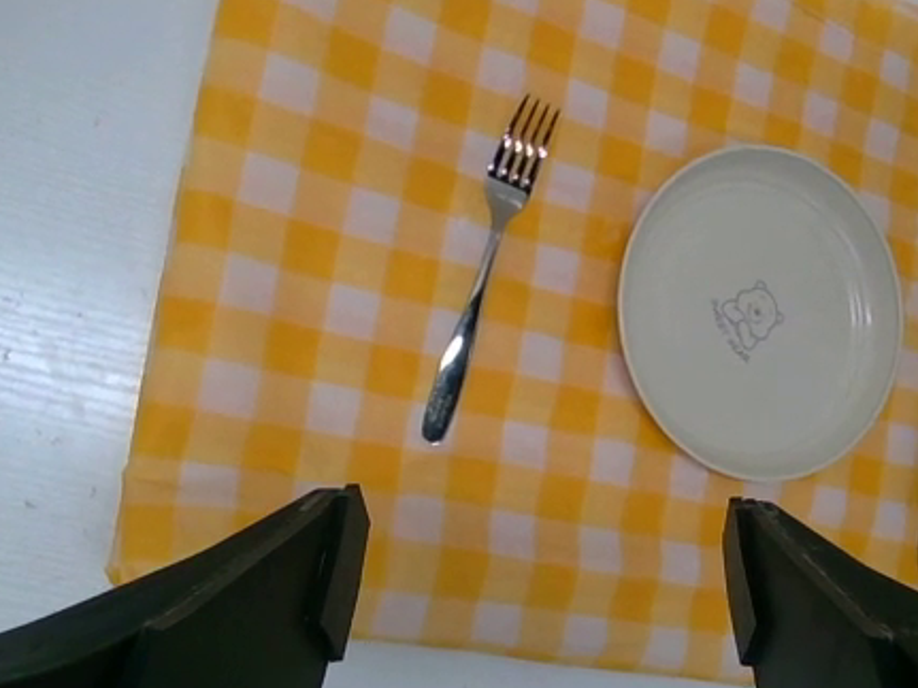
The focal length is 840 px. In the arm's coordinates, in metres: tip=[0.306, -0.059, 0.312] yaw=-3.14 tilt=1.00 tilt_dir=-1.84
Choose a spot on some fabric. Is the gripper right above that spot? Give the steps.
Fabric: pixel (386, 35)
Going straight down, the gripper lands at: (335, 483)
Offset right in the picture ≈ 0.015 m
Offset up in the picture ≈ 0.230 m
Picture right, in the arm's axes = (cos(yaw), sin(yaw)) = (cos(-3.14), sin(-3.14)) = (-1.000, -0.002)
Picture up, in the arm's axes = (-sin(yaw), cos(yaw)) = (0.002, -1.000)
Move = offset right · picture right + offset up · picture up = 0.015 · (-1.000, -0.002) + 0.230 · (0.002, -1.000) = (-0.015, -0.230) m
Goal = tip + move = (0.306, -0.059) + (-0.015, -0.230) = (0.291, -0.289) m
Distance to move = √((-0.015)² + (-0.230)²) = 0.230 m
Lined up (within 0.02 m)? 0.230 ≥ 0.02, so no
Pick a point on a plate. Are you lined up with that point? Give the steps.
Plate: pixel (759, 284)
Going straight down, the gripper lands at: (335, 483)
Offset right in the picture ≈ 0.246 m
Offset up in the picture ≈ 0.123 m
Picture right, in the arm's axes = (cos(yaw), sin(yaw)) = (cos(-3.14), sin(-3.14)) = (-1.000, -0.002)
Picture up, in the arm's axes = (-sin(yaw), cos(yaw)) = (0.002, -1.000)
Move = offset right · picture right + offset up · picture up = 0.246 · (-1.000, -0.002) + 0.123 · (0.002, -1.000) = (-0.246, -0.123) m
Goal = tip + move = (0.306, -0.059) + (-0.246, -0.123) = (0.060, -0.182) m
Distance to move = √((-0.246)² + (-0.123)²) = 0.275 m
Lined up (within 0.02 m)? 0.275 ≥ 0.02, so no
